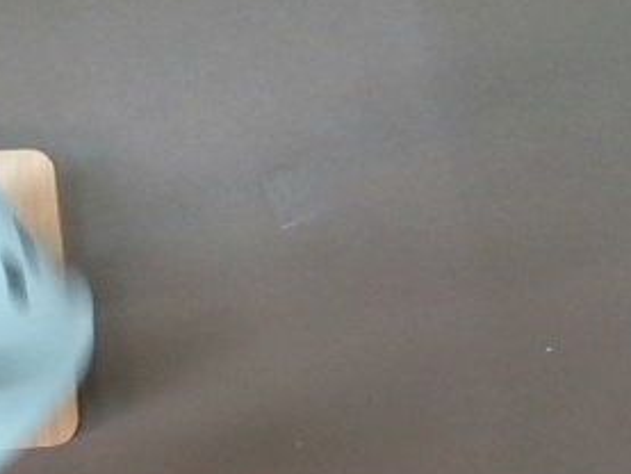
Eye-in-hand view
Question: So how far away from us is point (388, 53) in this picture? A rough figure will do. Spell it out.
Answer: fifty centimetres

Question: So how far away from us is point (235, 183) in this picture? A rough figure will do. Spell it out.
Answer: forty-eight centimetres

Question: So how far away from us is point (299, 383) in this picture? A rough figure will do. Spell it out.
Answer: forty-nine centimetres

